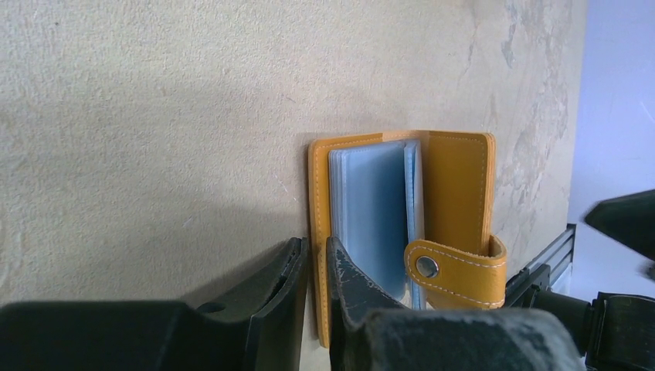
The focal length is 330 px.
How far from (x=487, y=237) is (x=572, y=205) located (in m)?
0.59

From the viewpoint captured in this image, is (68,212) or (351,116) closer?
(68,212)

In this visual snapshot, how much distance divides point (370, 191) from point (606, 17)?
0.64 metres

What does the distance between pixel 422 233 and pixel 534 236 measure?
36.7cm

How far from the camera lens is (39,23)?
8.5 centimetres

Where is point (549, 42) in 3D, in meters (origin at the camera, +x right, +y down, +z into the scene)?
(0.269, -0.181, 0.406)

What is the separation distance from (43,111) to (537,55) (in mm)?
449

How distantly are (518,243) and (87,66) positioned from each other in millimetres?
437

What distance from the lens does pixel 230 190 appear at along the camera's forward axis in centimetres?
12.7

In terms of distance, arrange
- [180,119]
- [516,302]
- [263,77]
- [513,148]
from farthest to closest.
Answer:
1. [516,302]
2. [513,148]
3. [263,77]
4. [180,119]

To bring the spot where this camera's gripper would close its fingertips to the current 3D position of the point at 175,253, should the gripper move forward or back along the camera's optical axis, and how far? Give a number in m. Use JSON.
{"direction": "back", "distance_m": 0.033}

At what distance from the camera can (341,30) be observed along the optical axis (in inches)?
6.27

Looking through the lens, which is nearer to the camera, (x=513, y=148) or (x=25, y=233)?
(x=25, y=233)

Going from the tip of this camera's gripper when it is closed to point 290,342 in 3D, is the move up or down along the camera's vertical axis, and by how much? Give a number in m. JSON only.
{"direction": "down", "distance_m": 0.019}

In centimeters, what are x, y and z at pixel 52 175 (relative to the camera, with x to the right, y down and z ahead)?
(-7.6, -0.4, 9.0)

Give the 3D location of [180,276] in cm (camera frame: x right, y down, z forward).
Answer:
(-5.4, 3.1, 11.7)

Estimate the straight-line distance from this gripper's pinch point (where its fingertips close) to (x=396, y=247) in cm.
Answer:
4.7

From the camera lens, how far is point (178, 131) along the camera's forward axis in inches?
4.39

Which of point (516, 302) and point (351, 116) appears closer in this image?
point (351, 116)

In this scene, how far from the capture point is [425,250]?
0.14 metres

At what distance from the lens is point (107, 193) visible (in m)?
0.10

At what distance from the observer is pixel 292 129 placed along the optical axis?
14.5 cm

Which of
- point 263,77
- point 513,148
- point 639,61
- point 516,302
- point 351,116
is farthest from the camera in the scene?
point 639,61

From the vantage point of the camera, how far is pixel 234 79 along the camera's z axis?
124 mm

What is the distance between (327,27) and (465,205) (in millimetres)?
103

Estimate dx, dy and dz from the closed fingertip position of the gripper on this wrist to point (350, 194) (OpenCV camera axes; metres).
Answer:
(0.016, -0.022, 0.000)

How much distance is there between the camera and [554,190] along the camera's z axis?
19.83 inches
